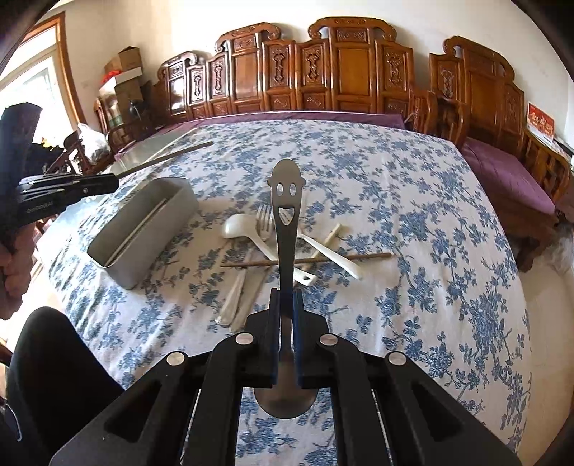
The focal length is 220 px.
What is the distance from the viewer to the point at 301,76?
3.542ft

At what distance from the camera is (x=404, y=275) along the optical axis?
0.234m

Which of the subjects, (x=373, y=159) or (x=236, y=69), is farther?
(x=236, y=69)

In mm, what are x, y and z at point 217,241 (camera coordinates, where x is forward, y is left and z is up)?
(310, 98, 0)

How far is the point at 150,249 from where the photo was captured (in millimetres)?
286

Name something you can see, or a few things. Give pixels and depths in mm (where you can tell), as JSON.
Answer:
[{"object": "grey box", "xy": [144, 229], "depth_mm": 268}, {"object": "white ladle spoon", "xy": [240, 226], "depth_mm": 291}, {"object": "fork", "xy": [264, 219], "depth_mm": 329}, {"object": "metal spoon", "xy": [285, 215]}, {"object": "blue-flowered cloth", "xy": [413, 215], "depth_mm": 301}, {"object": "pale chopstick", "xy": [330, 237], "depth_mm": 286}]

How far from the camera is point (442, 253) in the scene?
0.245m

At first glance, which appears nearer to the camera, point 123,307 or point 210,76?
point 123,307

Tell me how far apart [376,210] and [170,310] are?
32.0 cm

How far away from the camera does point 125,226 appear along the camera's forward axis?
0.338 meters

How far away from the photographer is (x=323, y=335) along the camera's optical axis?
0.082 meters

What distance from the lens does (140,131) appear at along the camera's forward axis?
1.481 m

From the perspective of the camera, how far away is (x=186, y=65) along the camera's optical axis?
4.074 ft

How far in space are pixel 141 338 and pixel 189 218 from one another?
21.7 centimetres

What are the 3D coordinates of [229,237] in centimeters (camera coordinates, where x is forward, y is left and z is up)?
(29.6, 7.6, 0.6)

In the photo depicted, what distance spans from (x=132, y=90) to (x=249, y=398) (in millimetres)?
2422

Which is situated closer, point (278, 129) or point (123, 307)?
point (123, 307)

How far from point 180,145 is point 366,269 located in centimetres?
74.0
